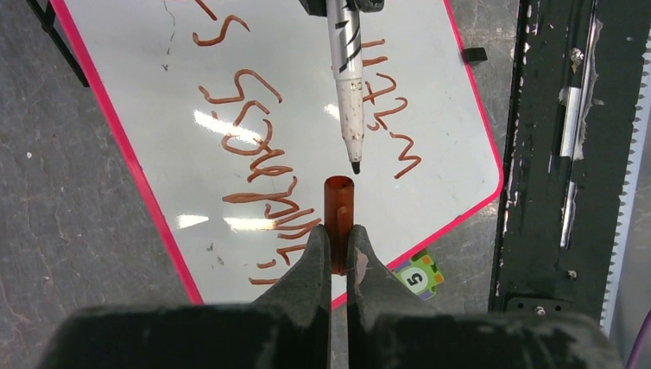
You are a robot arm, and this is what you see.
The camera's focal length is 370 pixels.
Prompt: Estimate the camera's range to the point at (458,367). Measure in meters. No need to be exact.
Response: I'd say 0.03 m.

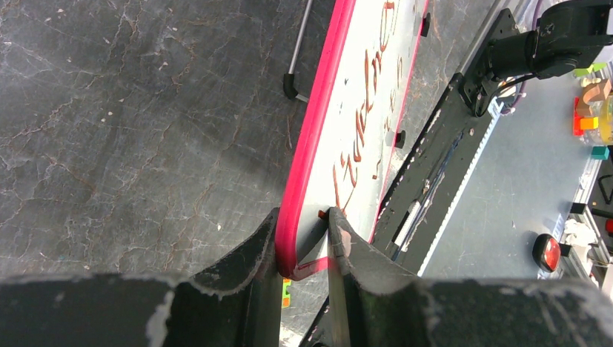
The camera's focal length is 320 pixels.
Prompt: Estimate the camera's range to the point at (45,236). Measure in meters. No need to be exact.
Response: I'd say 0.23 m.

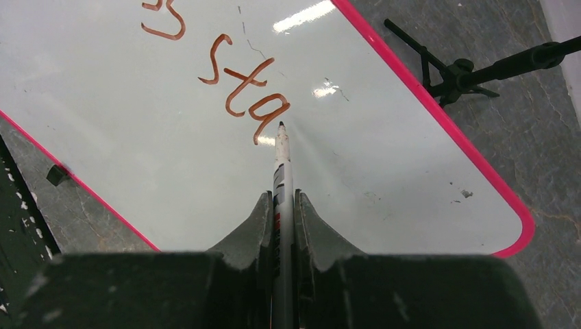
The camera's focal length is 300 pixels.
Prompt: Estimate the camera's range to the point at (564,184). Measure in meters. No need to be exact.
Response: I'd say 0.43 m.

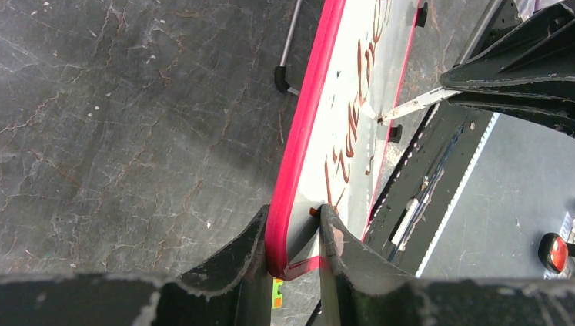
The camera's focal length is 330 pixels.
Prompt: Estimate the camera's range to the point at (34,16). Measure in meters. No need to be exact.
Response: I'd say 0.24 m.

